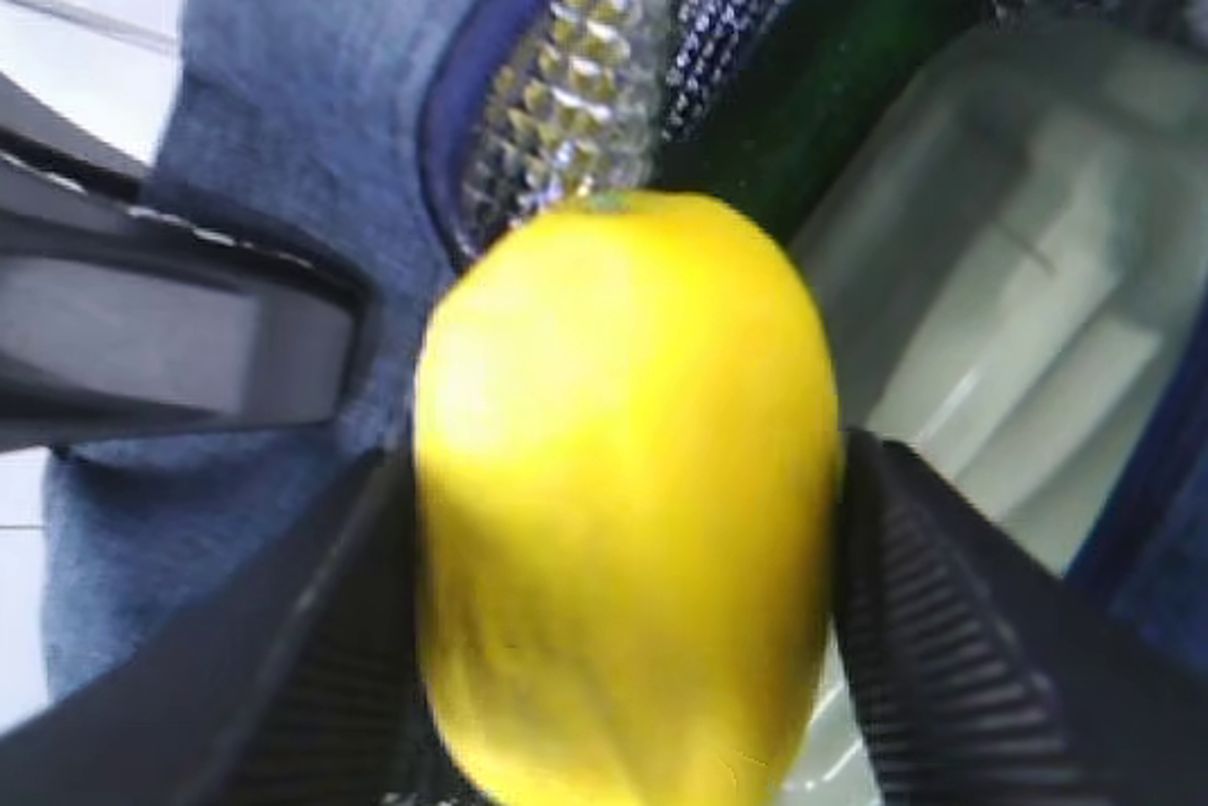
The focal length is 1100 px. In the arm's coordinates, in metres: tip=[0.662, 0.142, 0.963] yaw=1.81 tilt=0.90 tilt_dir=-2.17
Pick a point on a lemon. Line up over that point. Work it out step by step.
Lemon: at (626, 513)
Going straight down, the gripper lands at: (624, 514)
Offset right in the picture ≈ 0.014 m
Offset up in the picture ≈ 0.001 m
Picture right, in the arm's axes = (cos(yaw), sin(yaw)) = (cos(1.81), sin(1.81)) = (-0.237, 0.972)
Picture up, in the arm's axes = (-sin(yaw), cos(yaw)) = (-0.972, -0.237)
Move = offset right × picture right + offset up × picture up = 0.014 × (-0.237, 0.972) + 0.001 × (-0.972, -0.237) = (-0.004, 0.013) m
New position = tip + move = (0.662, 0.142) + (-0.004, 0.013) = (0.658, 0.155) m
Length of the move = √((-0.004)² + 0.013²) = 0.014 m
Lined up already (within 0.02 m)? 0.014 < 0.02, so yes
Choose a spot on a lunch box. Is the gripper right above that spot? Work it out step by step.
Lunch box: at (1014, 326)
Going straight down, the gripper lands at: (624, 514)
Offset right in the picture ≈ 0.021 m
Offset up in the picture ≈ 0.027 m
Picture right, in the arm's axes = (cos(yaw), sin(yaw)) = (cos(1.81), sin(1.81)) = (-0.237, 0.972)
Picture up, in the arm's axes = (-sin(yaw), cos(yaw)) = (-0.972, -0.237)
Move = offset right × picture right + offset up × picture up = 0.021 × (-0.237, 0.972) + 0.027 × (-0.972, -0.237) = (-0.031, 0.014) m
New position = tip + move = (0.662, 0.142) + (-0.031, 0.014) = (0.631, 0.156) m
Length of the move = √((-0.031)² + 0.014²) = 0.034 m
Lined up (within 0.02 m)? 0.034 ≥ 0.02, so no
